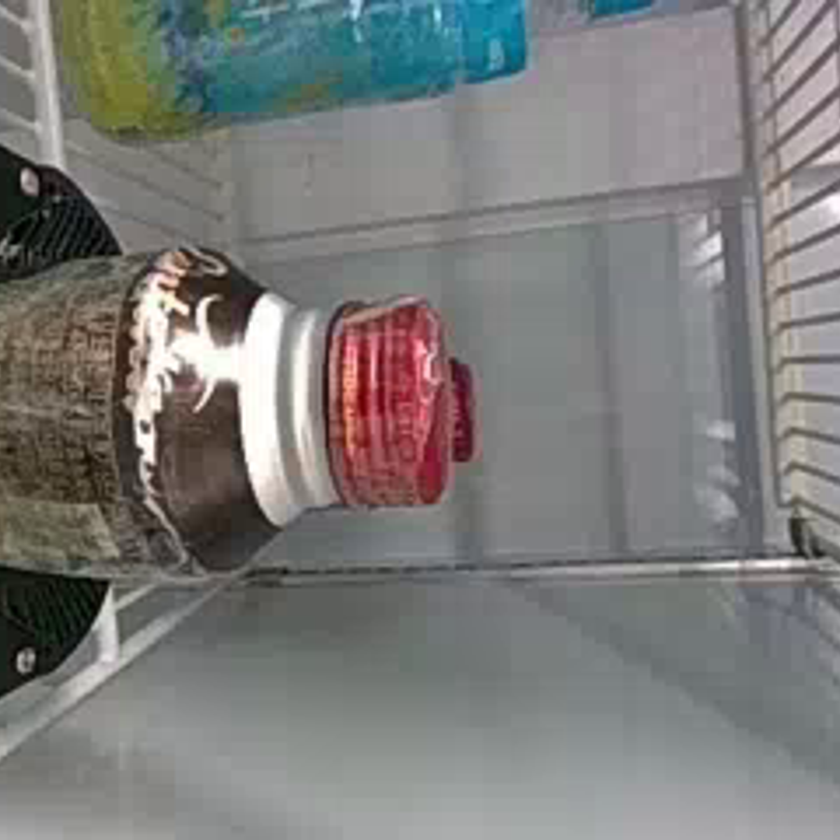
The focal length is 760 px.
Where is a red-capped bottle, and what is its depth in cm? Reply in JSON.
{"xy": [92, 418], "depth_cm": 10.9}
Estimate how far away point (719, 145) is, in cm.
37.5
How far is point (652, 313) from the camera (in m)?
0.397
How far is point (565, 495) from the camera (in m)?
0.411
